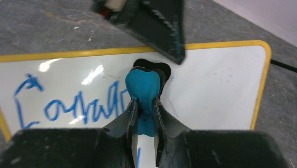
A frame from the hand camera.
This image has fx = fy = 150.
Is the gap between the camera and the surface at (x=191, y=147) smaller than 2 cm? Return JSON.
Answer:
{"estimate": false}
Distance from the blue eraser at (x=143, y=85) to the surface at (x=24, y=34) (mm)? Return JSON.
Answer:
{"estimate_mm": 345}
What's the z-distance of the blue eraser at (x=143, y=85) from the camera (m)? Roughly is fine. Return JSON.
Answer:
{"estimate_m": 0.14}
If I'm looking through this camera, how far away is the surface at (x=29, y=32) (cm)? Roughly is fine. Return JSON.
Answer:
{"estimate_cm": 33}
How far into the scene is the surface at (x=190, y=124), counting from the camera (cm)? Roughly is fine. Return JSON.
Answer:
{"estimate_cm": 19}
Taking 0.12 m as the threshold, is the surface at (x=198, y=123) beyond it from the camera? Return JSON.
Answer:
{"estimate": true}
